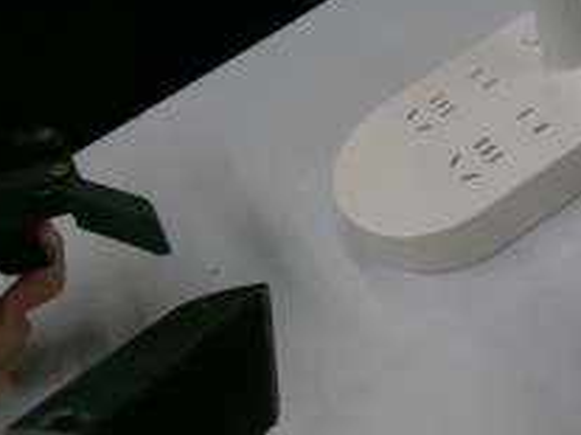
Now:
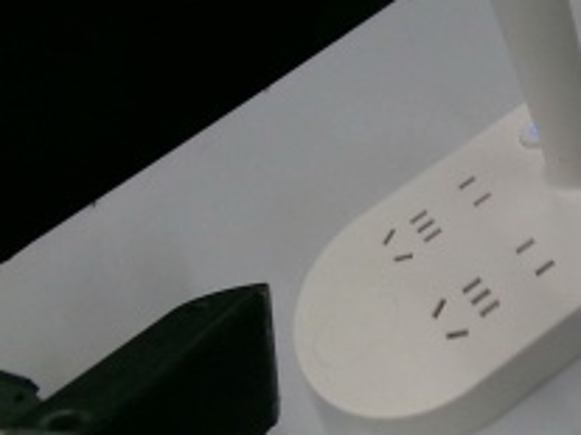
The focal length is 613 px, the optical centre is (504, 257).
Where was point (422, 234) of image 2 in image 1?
[440, 110]
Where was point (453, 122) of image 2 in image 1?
[461, 41]
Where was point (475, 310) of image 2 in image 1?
[484, 159]
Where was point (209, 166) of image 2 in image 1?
[243, 83]
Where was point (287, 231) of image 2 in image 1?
[317, 129]
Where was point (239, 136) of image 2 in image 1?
[270, 59]
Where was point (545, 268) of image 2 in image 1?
[541, 127]
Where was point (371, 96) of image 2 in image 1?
[389, 24]
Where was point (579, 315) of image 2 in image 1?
[567, 161]
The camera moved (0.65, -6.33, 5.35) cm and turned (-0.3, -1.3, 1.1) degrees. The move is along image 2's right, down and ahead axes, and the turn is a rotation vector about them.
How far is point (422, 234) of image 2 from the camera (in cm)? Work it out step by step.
Same point in image 1: (440, 110)
Lens distortion: small
Without the rotation = (440, 110) rotated by (0.3, 1.3, -1.1) degrees = (451, 108)
Disparity in y = 108 - 234 = -126 px
Pixels from centre = 108 - 257 = -149 px
Depth = (focal length × move down - pixels from centre × move ahead) / disparity = (613 × (-6.33) - (-149) × 5.35) / (-126) = (-3880.29 - (-797.15)) / (-126) = -3083.14 / (-126) = 24.5 cm
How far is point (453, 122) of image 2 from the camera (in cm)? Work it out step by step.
Same point in image 1: (461, 41)
Lens distortion: small
Without the rotation = (461, 41) rotated by (0.3, 1.3, -1.1) degrees = (471, 38)
Disparity in y = 38 - 122 = -84 px
Pixels from centre = 38 - 257 = -219 px
Depth = (focal length × move down - pixels from centre × move ahead) / disparity = (613 × (-6.33) - (-219) × 5.35) / (-84) = (-3880.29 - (-1171.65)) / (-84) = -2708.64 / (-84) = 32.2 cm
